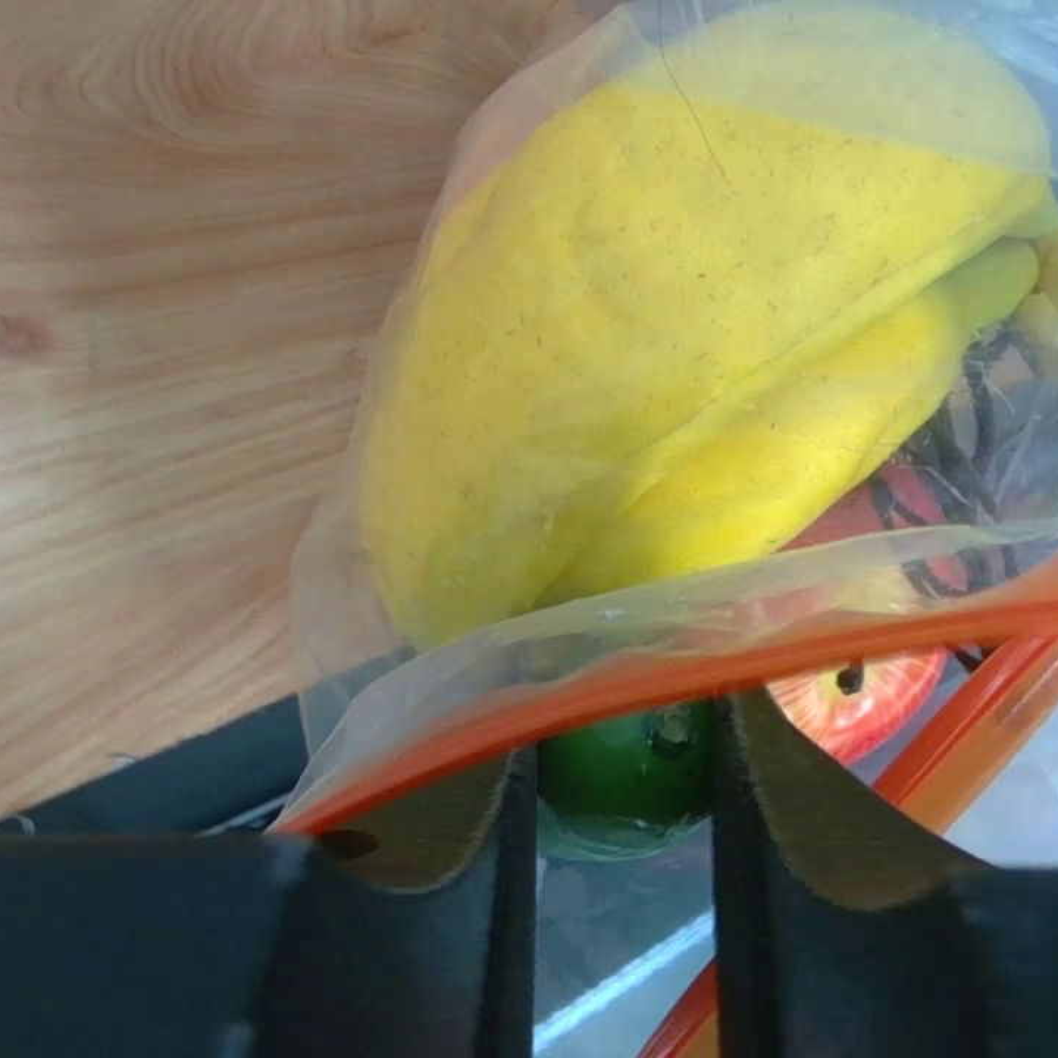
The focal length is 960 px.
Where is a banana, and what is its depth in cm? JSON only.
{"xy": [704, 296], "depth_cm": 12.1}
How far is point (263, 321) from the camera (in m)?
0.26
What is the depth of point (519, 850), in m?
0.07
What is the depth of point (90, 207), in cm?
23.3
